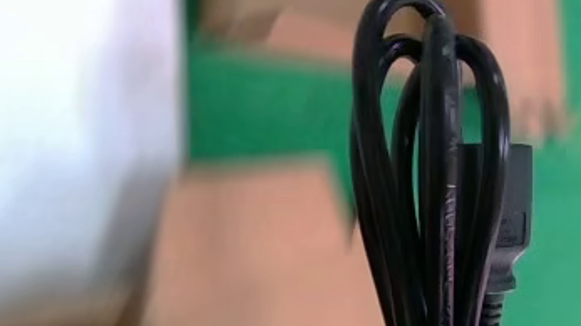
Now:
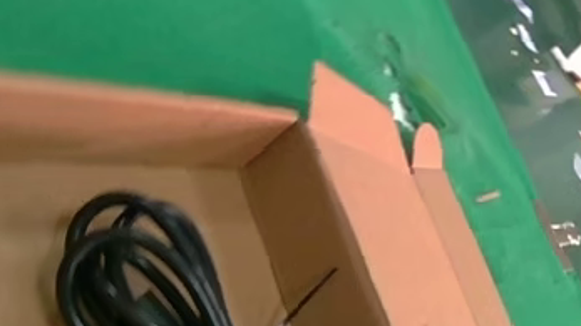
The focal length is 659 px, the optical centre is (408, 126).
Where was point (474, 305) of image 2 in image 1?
out of view
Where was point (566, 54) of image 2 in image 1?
out of view
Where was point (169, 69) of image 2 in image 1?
out of view
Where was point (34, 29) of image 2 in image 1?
out of view
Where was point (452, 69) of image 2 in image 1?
out of view
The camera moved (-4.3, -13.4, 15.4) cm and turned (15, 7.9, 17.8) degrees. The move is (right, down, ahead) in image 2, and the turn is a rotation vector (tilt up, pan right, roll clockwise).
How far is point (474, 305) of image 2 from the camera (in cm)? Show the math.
Same point in image 1: out of view, so can't triangulate
Depth by eye ≈ 47.1 cm
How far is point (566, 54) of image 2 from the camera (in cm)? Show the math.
Same point in image 1: out of view, so can't triangulate
Depth by eye ≈ 409.7 cm
